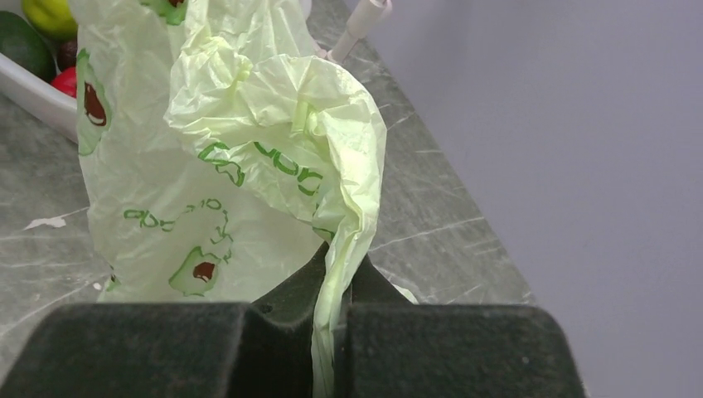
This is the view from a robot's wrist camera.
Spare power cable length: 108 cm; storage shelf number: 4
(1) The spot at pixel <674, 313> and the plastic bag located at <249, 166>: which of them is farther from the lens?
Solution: spot at pixel <674, 313>
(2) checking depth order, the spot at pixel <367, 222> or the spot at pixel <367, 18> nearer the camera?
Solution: spot at pixel <367, 222>
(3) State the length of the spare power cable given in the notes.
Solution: 108 cm
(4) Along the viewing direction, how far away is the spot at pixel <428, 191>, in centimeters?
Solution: 64.0
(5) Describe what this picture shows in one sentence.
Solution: A dark two-fingered gripper holds a crumpled pale green plastic bag with avocado prints above a grey, marble-like surface, with part of a white bowl of colourful produce-like items at the upper left.
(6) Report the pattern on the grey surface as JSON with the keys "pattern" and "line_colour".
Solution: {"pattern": "marble-like veining", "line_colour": "white"}
